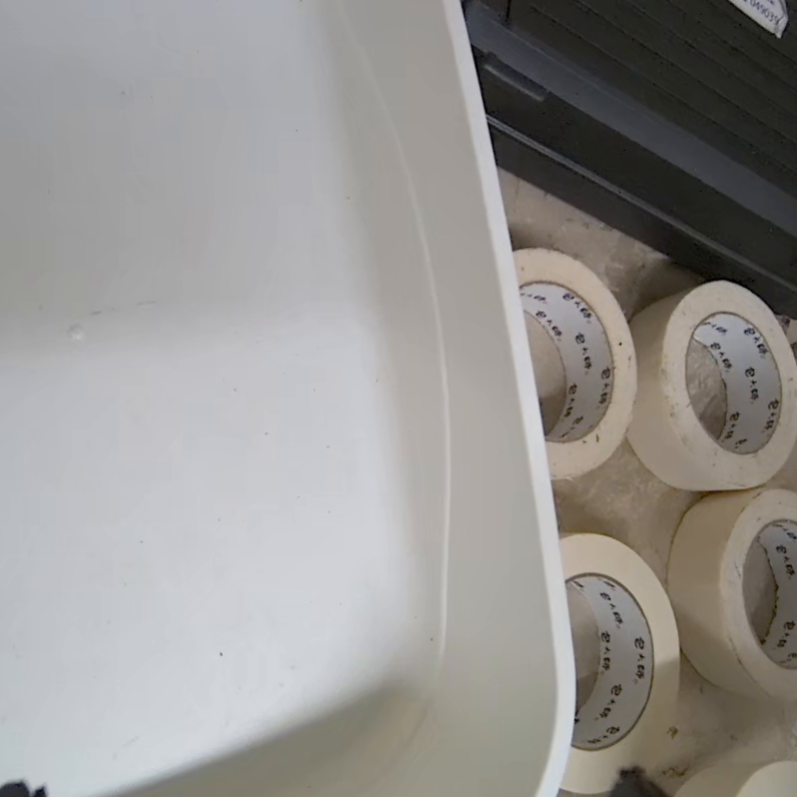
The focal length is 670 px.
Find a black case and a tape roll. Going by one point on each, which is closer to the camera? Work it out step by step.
Black case: pixel (732, 139), depth ≈ 36.4 cm
Tape roll: pixel (718, 318), depth ≈ 41.4 cm
Depths: 36.4 < 41.4
Answer: black case
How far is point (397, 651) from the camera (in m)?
0.328
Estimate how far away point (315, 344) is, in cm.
33.5
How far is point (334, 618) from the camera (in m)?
0.321
